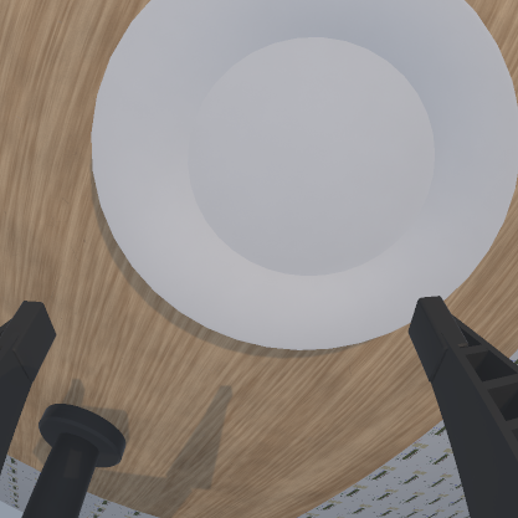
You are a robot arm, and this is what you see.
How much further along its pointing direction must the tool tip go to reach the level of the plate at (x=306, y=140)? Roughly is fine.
Approx. 107mm.
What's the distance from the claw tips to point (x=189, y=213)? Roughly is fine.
The gap is 112mm.
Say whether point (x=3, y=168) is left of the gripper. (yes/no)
yes
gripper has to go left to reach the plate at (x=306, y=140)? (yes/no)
no
